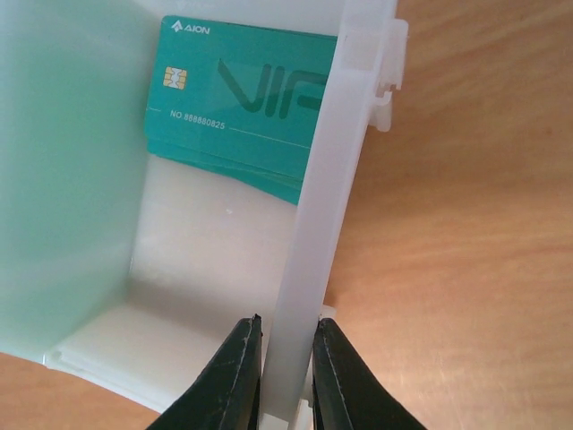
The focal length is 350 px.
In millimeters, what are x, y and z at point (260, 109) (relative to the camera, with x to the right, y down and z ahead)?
(-9, -41, 142)

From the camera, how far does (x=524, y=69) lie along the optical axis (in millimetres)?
129

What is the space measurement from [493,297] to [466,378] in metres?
0.036

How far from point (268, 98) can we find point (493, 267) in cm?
11.1

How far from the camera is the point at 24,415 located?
0.742 feet

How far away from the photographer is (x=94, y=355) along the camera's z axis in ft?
0.483

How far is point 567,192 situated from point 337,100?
106 mm

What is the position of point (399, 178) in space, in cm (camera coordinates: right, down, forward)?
(4.8, -1.4, 14.5)

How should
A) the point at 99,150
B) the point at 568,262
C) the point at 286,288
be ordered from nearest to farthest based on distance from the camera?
the point at 286,288, the point at 568,262, the point at 99,150

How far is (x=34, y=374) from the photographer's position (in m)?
0.220

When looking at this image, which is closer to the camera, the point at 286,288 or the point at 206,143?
the point at 286,288

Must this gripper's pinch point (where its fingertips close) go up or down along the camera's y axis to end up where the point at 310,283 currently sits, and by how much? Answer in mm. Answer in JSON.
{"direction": "up", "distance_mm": 17}

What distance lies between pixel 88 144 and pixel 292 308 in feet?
0.383

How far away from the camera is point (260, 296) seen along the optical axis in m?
0.164

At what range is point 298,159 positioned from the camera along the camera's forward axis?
0.139 m

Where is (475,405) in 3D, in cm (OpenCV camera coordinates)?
(7.9, 8.0, 14.4)

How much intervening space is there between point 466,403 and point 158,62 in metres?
0.195

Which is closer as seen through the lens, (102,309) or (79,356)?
(79,356)

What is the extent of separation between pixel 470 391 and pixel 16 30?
0.702 ft

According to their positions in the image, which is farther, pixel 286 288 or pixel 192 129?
pixel 192 129

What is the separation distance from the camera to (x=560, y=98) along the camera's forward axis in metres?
0.126

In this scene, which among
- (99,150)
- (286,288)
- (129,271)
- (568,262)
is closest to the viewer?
(286,288)

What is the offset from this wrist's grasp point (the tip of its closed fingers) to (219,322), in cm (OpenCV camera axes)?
(-3.2, 2.0, 7.6)

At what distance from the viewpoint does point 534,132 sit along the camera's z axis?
0.425 ft

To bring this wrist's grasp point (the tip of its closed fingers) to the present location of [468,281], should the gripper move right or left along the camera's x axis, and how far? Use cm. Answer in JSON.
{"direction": "right", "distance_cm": 7.4}

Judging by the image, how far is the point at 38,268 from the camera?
137 millimetres

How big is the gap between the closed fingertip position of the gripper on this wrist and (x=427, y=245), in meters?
0.079
